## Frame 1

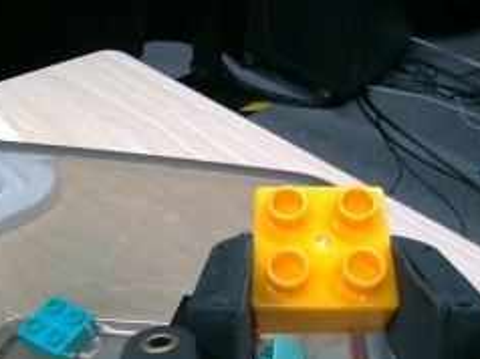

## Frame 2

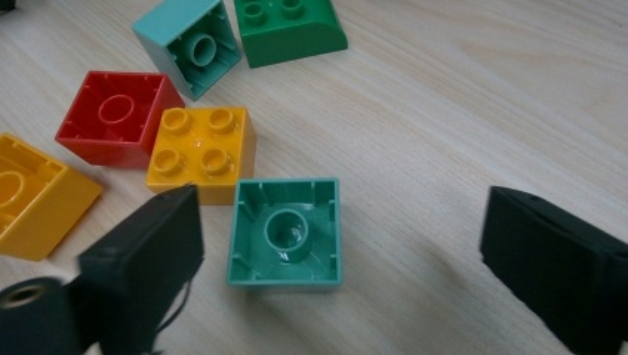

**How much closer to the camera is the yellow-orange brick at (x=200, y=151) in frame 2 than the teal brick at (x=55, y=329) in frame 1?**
6.1 in.

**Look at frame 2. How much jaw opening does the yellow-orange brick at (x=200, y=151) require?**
1.4 in.

